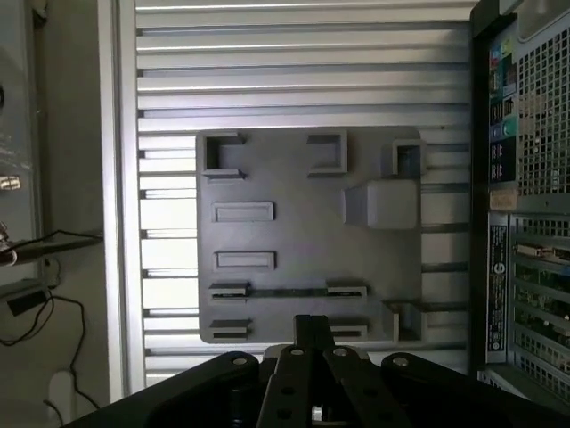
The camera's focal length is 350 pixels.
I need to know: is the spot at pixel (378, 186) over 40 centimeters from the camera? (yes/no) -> No
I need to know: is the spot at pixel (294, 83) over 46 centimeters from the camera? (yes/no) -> No
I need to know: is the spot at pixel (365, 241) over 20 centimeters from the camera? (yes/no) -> Yes
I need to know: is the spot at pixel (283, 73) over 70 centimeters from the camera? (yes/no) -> No
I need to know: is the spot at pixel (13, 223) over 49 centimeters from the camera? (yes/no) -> Yes
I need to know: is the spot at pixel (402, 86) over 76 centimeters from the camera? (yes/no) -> No
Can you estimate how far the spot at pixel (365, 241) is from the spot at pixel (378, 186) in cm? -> About 14.6 centimeters, straight-line.
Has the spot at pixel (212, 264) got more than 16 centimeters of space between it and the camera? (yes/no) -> Yes
